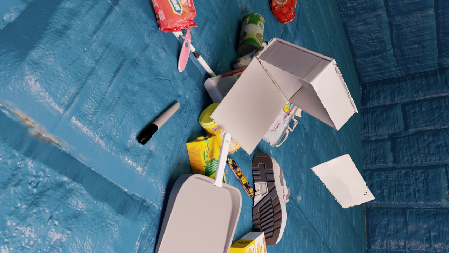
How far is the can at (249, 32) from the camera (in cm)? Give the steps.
Endpoints: (251, 12), (244, 55)
Actual span ≈ 12.3 cm
Apparent span = √((251 − 244)² + (55 − 12)²) = 44 px
Focal length ≈ 320 px
Distance = focal length × actual span ÷ apparent span = 320 × 12.3 ÷ 44 = 89.5 cm
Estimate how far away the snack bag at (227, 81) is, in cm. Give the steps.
Endpoints: (246, 66), (216, 102)
Actual span ≈ 11.6 cm
Apparent span = √((246 − 216)² + (102 − 66)²) = 47 px
Distance = focal length × actual span ÷ apparent span = 320 × 11.6 ÷ 47 = 79.0 cm
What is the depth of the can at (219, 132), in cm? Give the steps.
Endpoints: (208, 106), (231, 153)
Actual span ≈ 11.7 cm
Apparent span = √((231 − 208)² + (153 − 106)²) = 52 px
Distance = focal length × actual span ÷ apparent span = 320 × 11.7 ÷ 52 = 72.0 cm
